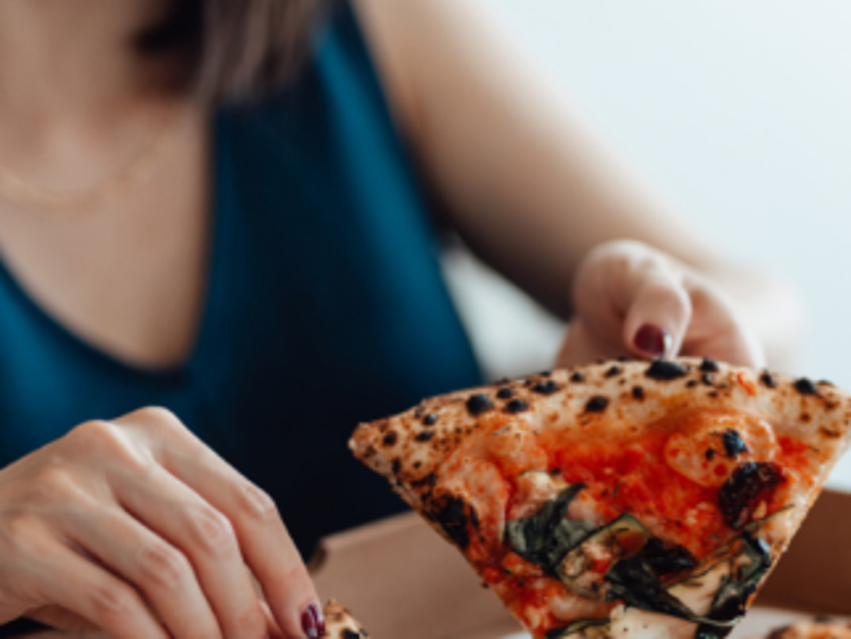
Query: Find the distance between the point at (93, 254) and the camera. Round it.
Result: The depth is 37 in.
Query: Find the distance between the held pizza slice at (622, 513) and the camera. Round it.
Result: The depth is 26 in.
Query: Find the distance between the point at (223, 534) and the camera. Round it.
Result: The depth is 24 in.
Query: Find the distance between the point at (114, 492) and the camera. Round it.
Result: The depth is 24 in.
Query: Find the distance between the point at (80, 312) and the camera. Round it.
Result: The depth is 37 in.
